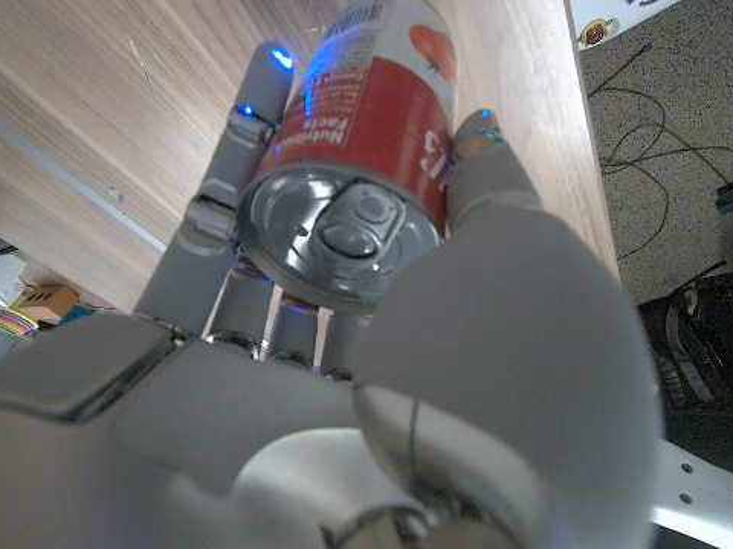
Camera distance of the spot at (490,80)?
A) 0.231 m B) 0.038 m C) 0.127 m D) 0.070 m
A
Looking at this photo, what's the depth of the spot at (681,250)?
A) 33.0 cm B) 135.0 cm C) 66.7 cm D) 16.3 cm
B
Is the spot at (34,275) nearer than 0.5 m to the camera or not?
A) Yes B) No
B
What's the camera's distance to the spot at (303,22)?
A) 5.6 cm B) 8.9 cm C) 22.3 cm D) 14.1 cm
C
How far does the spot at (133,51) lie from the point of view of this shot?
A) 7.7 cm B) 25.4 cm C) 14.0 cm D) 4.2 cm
B
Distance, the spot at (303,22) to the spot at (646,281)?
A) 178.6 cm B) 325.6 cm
A
